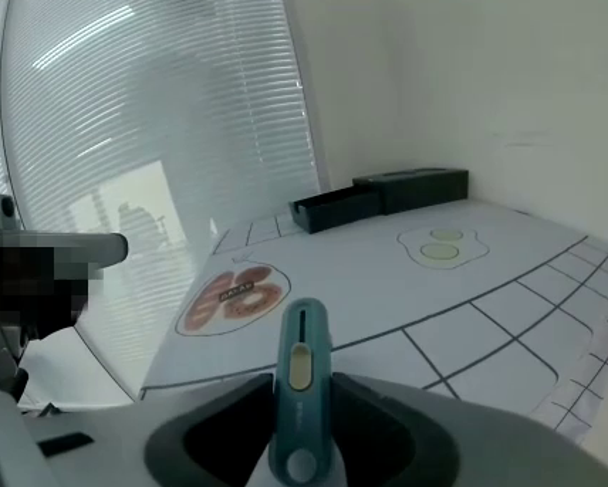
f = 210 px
deeper object, point (425, 182) vs point (289, 452): point (425, 182)
point (384, 327)-point (418, 112) closer to camera: point (384, 327)
real distance point (162, 127) to point (289, 452): 72.8 cm
